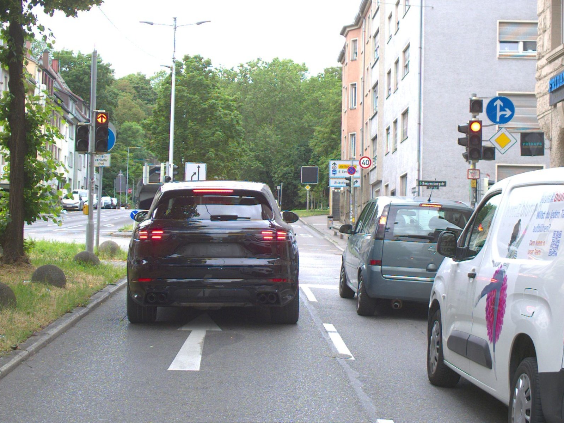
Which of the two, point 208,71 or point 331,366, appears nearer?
point 331,366

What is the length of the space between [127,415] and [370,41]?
6651 centimetres

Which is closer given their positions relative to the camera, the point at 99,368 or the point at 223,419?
the point at 223,419

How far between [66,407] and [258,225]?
488 centimetres

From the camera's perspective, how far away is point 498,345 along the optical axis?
803 cm

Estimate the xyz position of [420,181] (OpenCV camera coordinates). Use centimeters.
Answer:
(559, -123, 4903)

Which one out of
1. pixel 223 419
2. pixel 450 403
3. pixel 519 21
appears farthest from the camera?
pixel 519 21

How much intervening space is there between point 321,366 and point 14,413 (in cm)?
338

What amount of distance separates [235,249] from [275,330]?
1.09 m

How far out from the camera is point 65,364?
417 inches

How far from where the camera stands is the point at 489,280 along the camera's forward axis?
842 centimetres

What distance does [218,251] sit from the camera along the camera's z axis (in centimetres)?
1317

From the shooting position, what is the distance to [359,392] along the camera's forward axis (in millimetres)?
9624

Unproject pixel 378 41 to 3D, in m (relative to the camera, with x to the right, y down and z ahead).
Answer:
(5.43, -9.50, 67.94)

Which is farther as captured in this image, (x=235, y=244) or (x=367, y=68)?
(x=367, y=68)

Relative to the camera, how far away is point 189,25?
55999 millimetres

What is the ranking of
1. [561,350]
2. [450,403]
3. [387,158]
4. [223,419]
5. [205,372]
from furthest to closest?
[387,158] > [205,372] > [450,403] > [223,419] > [561,350]

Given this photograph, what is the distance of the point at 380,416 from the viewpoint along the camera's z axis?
864cm

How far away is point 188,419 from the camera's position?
8.25 m

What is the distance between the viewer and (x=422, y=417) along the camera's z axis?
867 cm

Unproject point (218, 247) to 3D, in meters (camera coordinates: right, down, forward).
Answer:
(-0.70, 0.39, 13.14)

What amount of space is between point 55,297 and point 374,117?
5525 centimetres

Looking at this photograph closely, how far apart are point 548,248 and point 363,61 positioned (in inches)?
2656
